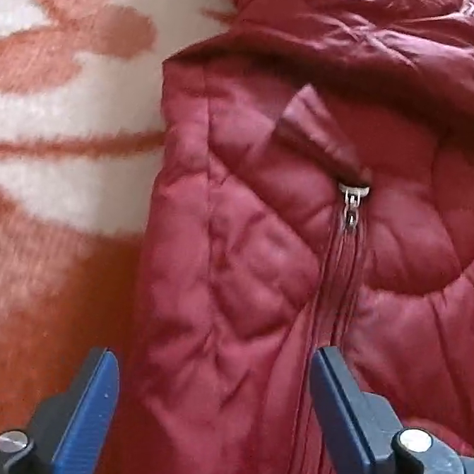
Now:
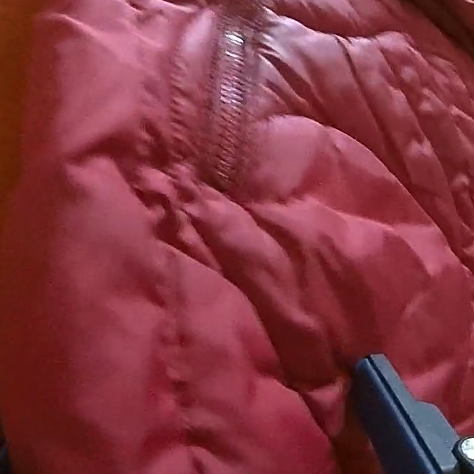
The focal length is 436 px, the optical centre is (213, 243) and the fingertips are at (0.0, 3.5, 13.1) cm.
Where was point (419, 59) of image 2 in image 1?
out of view
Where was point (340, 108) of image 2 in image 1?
[423, 397]
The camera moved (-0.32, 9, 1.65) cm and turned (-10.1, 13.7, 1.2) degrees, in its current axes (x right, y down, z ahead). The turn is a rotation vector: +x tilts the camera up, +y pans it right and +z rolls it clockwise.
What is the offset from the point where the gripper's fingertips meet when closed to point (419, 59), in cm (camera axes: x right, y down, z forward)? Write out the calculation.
In image 1: out of view, so can't triangulate
Estimated depth ~ 23.2 cm
Right of the camera ~ 12.8 cm
Down from the camera ~ -11.5 cm
Offset = (right, down, depth) - fingertips = (12.8, -11.5, 23.2) - (0.0, 3.5, 13.1) = (12.8, -15.0, 10.1) cm
Is that point where the fingertips would close? no
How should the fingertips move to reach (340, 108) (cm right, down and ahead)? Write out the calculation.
In image 1: (423, 397)
Lens distortion: too large to triangulate
Estimated depth ~ 16.5 cm
Right of the camera ~ 5.2 cm
Down from the camera ~ -5.5 cm
Offset = (right, down, depth) - fingertips = (5.2, -5.5, 16.5) - (0.0, 3.5, 13.1) = (5.2, -9.0, 3.4) cm
Is that point where the fingertips would close? no
